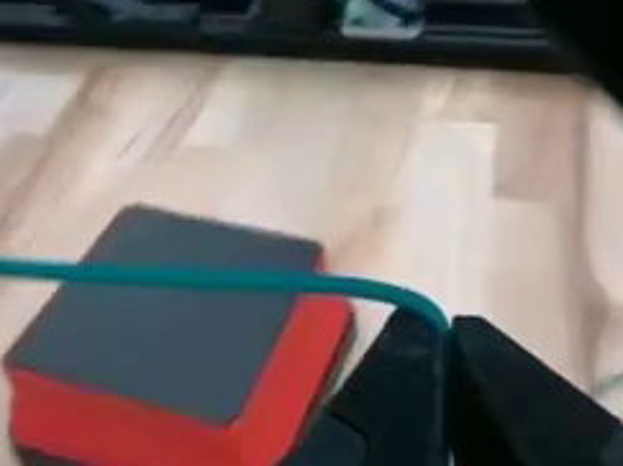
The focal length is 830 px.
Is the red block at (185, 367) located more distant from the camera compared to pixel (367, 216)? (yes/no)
No.
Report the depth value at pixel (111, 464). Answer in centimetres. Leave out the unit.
31
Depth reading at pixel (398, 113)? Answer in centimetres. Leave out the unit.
49
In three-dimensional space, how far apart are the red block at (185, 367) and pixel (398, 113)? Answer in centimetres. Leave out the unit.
25
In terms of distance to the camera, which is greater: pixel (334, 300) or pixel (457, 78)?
pixel (457, 78)
